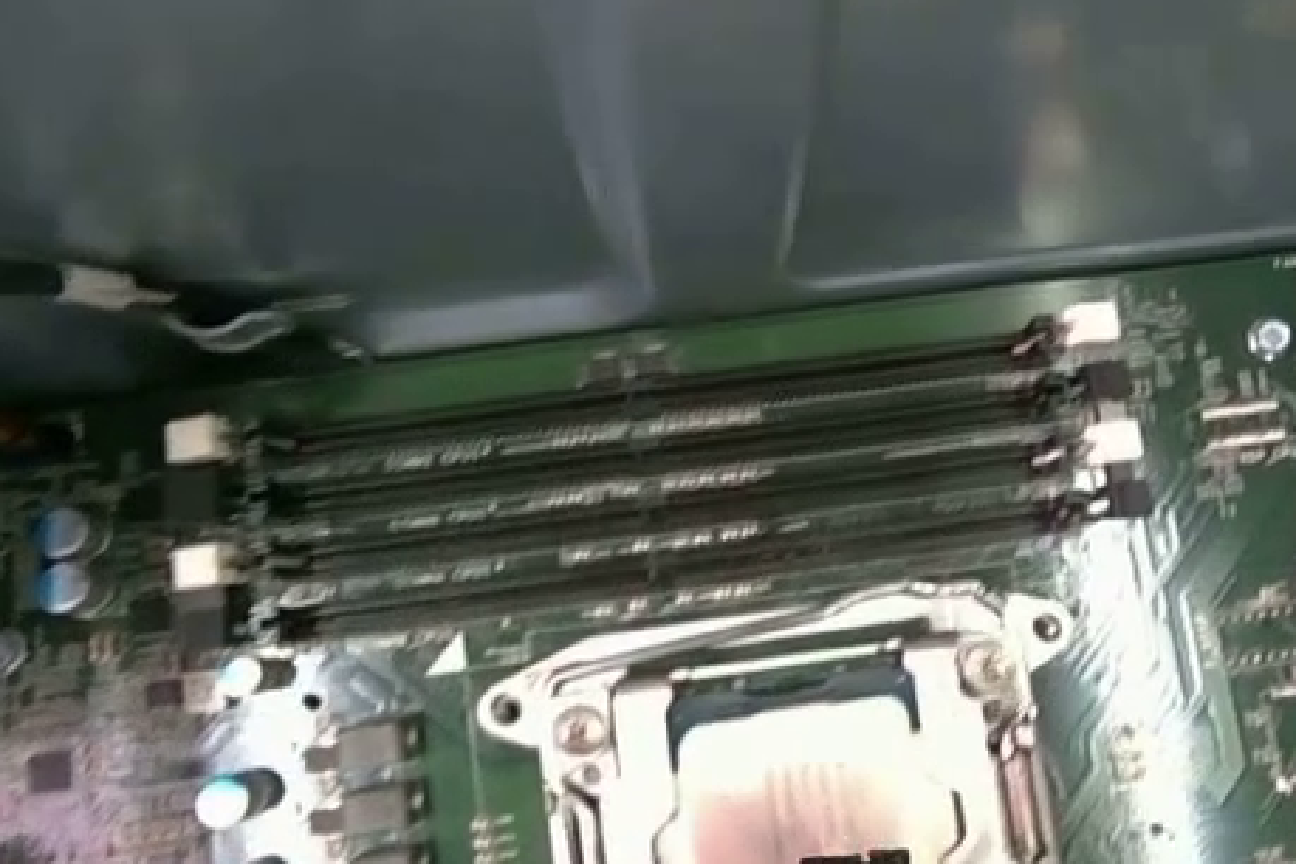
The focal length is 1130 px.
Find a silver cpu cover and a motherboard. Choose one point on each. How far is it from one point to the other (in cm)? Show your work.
Silver cpu cover: at (724, 749), depth ≈ 18.3 cm
Motherboard: at (360, 707), depth ≈ 18.8 cm
Gap across the image ≈ 6.2 cm
Depth gap = 18.8 − 18.3 = 0.5 cm
Straight-line distance = √(gap across the image² + depth gap²) = √(6.2² + 0.5²) = 6.2 cm
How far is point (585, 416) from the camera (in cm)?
19.6
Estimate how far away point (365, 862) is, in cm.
17.8
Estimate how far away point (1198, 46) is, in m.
0.129
